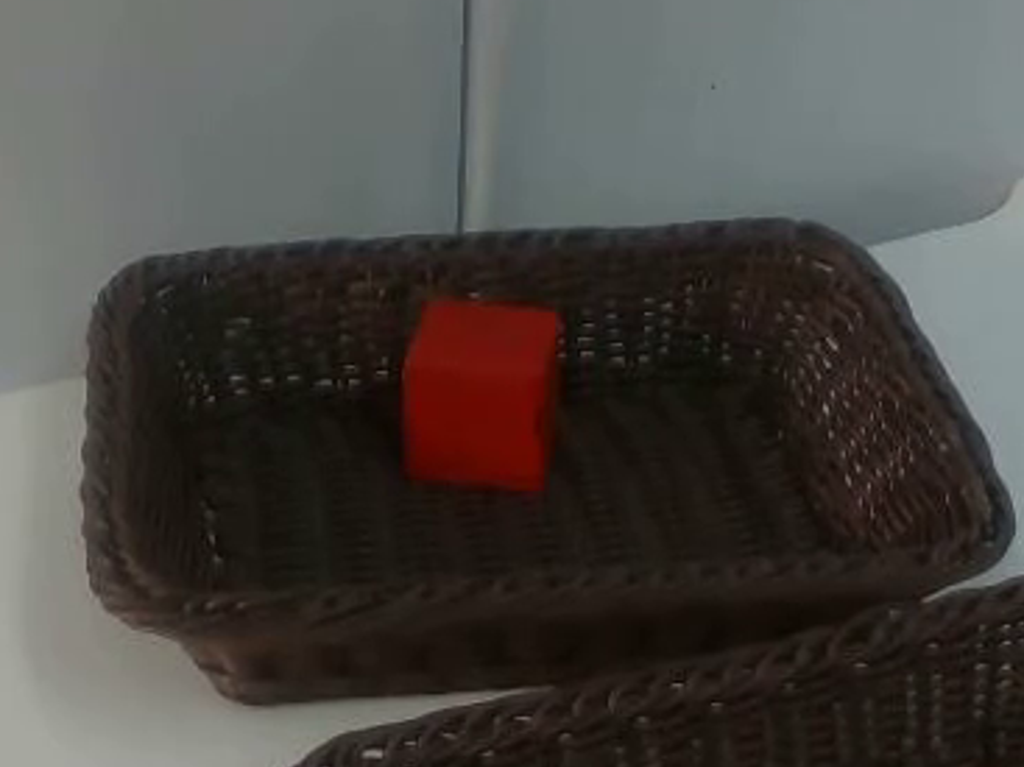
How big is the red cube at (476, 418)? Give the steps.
Real size ≈ 6.4 cm
Opposite edges: (471, 483), (487, 305)
Apparent size = √((487 - 471)² + (483 - 305)²) = 179 px
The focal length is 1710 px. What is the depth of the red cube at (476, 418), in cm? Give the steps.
Distance from the camera = focal length · real size / apparent size = 1710 · 6.4 / 179 = 61.1 cm
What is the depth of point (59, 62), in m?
0.59
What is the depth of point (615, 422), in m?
0.65
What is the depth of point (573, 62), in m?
0.67
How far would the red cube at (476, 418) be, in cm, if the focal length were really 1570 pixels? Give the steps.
Distance from the camera = focal length · real size / apparent size = 1570 · 6.4 / 179 = 56.1 cm
